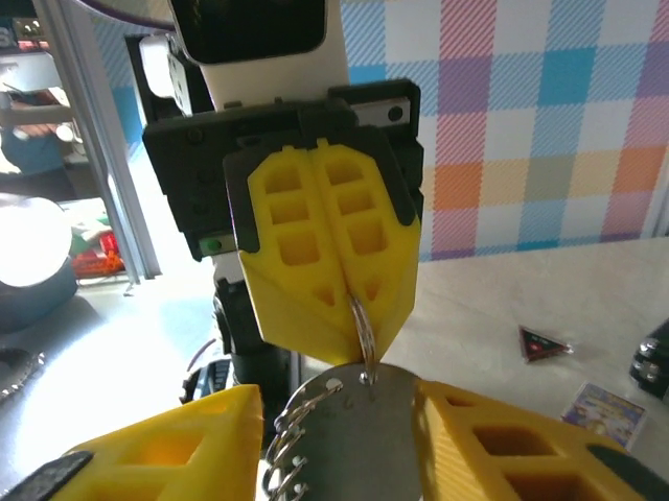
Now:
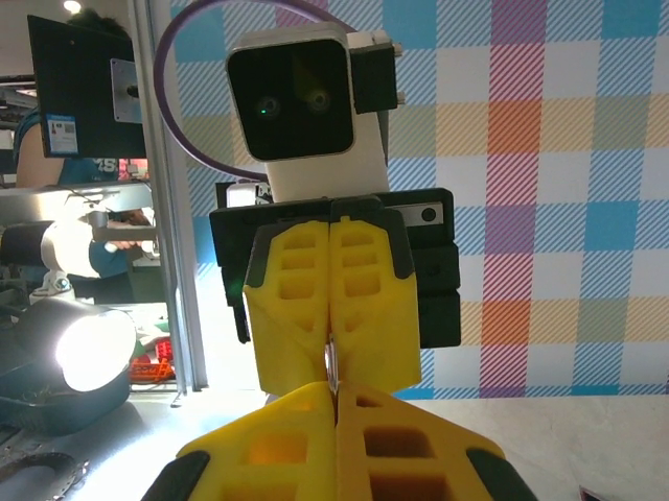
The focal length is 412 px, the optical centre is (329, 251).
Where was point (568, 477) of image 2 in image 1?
[509, 319]
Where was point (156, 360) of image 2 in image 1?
[102, 254]
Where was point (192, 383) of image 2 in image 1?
[144, 272]
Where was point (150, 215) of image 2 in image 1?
[60, 97]
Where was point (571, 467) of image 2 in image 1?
[512, 311]
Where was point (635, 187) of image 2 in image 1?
[594, 31]
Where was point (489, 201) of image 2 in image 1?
[443, 54]
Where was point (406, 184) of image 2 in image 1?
[352, 37]
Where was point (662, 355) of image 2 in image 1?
[600, 208]
